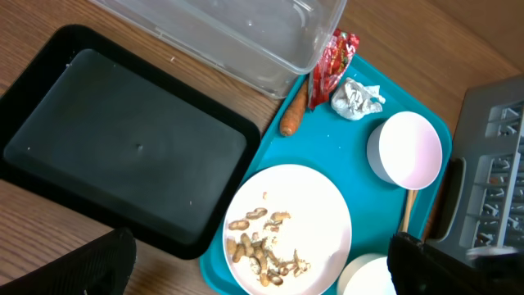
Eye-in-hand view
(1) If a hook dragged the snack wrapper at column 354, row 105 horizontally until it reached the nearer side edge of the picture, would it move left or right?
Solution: Right.
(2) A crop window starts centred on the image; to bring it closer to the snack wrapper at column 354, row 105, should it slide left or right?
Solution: Right.
